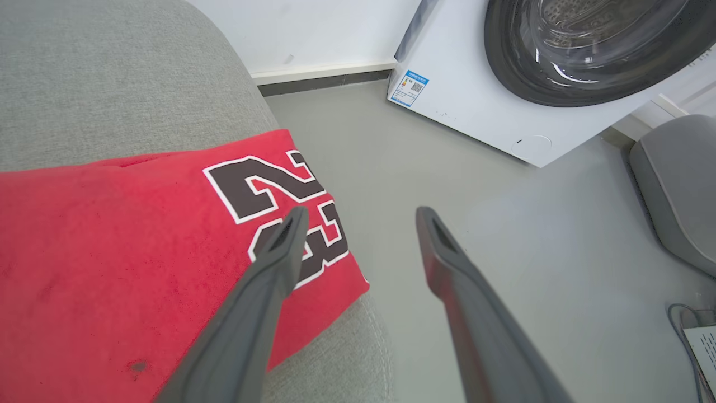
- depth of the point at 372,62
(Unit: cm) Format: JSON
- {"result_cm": 84.3}
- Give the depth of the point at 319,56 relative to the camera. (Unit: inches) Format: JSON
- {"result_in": 28.1}
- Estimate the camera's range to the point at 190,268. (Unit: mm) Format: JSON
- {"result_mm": 141}
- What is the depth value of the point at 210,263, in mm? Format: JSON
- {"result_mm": 146}
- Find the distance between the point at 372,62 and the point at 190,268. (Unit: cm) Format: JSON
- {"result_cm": 84.9}
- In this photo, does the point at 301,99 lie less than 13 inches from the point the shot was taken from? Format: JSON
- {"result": false}
